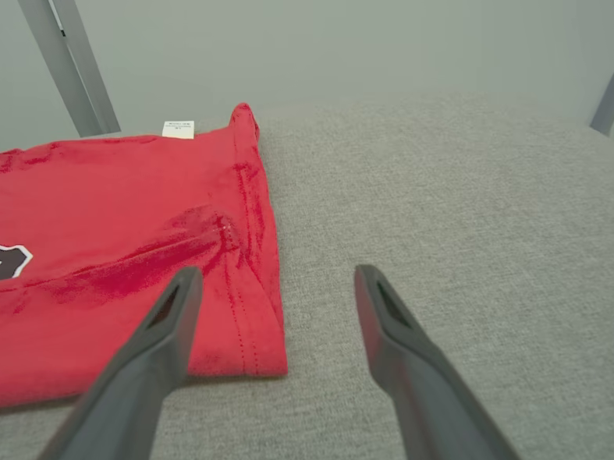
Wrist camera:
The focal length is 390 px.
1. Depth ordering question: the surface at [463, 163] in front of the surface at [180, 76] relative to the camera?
yes
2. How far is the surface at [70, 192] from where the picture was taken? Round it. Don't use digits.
twenty-six centimetres
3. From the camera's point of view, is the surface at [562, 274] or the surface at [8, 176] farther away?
the surface at [8, 176]
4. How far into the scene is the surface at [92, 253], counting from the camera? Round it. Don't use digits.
twenty-one centimetres
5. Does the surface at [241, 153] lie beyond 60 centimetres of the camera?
no
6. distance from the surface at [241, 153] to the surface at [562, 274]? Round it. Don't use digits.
twenty centimetres
